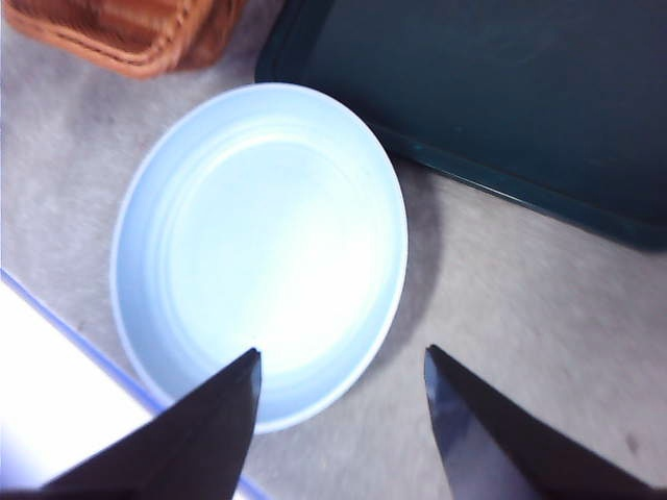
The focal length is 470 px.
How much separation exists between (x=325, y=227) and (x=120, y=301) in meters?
0.135

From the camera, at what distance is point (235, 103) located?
28.8cm

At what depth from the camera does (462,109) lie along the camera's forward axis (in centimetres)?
25.5

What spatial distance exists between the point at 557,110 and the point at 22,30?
1.152ft

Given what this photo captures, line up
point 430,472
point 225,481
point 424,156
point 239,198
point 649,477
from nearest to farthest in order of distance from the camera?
point 225,481, point 649,477, point 430,472, point 424,156, point 239,198

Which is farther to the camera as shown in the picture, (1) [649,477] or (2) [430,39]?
(2) [430,39]

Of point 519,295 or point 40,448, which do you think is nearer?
point 519,295

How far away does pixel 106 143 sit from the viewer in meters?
0.365

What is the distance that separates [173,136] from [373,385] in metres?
0.194

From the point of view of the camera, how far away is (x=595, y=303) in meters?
0.219

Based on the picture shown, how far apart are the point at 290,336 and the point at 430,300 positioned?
86mm

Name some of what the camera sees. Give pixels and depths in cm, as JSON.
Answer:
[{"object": "plate", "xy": [260, 240], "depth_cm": 29.8}]

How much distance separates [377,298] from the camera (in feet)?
0.851

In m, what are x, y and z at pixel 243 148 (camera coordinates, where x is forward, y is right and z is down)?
(0.313, -0.065, -0.067)

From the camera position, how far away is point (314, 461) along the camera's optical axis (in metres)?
0.261

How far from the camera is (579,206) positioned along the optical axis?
22.2cm

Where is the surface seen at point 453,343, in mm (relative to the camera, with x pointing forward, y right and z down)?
(241, 57, 49)

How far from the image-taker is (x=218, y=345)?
0.972ft
